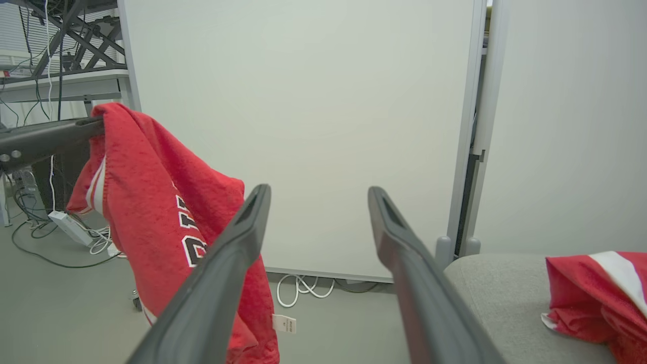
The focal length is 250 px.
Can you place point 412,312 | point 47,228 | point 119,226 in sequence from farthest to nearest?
point 47,228, point 119,226, point 412,312

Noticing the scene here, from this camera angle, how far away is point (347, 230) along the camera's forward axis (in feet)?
2.596

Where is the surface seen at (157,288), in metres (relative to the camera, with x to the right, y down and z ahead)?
(-0.111, 0.074, 0.166)

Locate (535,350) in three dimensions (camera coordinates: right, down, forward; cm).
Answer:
(24.9, 19.6, 27.0)

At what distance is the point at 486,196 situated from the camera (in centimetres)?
68.6

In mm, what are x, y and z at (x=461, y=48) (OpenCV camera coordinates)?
(344, -324, 591)

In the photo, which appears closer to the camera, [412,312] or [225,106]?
[412,312]

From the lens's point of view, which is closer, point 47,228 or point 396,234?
point 396,234

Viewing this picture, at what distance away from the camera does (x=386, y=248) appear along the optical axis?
3.32 inches

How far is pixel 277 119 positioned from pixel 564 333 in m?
0.711

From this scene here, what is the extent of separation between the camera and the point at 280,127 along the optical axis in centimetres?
73.1

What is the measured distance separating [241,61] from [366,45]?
0.347 m

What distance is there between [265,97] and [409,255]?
715 mm

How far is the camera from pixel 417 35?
59.9 cm

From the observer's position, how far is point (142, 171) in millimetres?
179

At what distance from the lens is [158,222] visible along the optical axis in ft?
0.558

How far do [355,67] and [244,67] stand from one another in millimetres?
312

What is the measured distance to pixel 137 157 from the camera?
0.181 metres

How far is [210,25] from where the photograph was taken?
2.232 ft

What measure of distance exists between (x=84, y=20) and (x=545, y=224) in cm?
203.1

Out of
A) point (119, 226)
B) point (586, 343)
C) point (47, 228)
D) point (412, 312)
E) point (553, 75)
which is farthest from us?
point (47, 228)

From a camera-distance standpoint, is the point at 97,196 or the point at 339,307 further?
the point at 339,307

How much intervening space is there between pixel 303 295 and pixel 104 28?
5.394 ft
